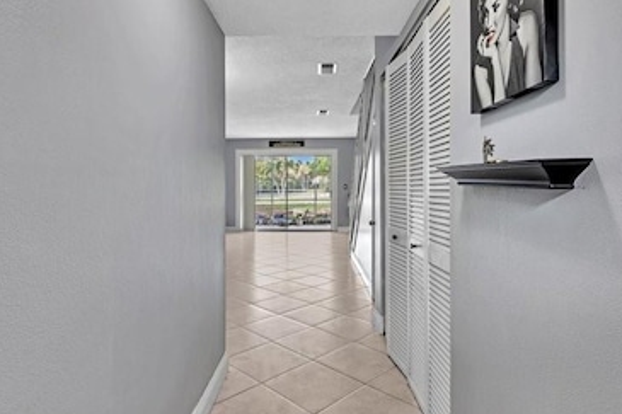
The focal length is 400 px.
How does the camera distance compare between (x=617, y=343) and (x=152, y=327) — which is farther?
(x=152, y=327)

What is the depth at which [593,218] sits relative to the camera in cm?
84

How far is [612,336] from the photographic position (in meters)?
0.79

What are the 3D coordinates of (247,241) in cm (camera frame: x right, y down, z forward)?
(-137, 72, 870)

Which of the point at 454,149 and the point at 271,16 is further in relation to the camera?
the point at 271,16

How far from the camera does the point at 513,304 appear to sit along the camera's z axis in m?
1.18

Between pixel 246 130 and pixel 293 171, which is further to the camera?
pixel 293 171

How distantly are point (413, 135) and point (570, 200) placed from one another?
139 centimetres

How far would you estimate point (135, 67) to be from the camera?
4.00 feet

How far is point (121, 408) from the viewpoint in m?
1.17

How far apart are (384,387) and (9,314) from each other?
7.00 ft

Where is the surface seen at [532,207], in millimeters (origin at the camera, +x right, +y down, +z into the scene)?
(588, -2, 1069)

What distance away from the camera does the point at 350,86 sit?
4946 mm

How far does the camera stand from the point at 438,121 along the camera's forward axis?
184cm

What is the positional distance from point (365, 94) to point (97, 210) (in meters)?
3.98

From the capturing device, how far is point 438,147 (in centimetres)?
185

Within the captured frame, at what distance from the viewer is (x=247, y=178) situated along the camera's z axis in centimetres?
1047

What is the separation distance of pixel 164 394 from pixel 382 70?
2.58 meters

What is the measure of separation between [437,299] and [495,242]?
0.72 m

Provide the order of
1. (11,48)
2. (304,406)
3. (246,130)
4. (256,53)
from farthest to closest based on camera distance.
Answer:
(246,130) > (256,53) > (304,406) > (11,48)

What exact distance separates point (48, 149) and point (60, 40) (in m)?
0.24

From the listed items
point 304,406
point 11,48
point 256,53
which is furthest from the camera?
point 256,53

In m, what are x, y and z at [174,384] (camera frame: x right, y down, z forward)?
(-0.55, 0.71, 1.62)
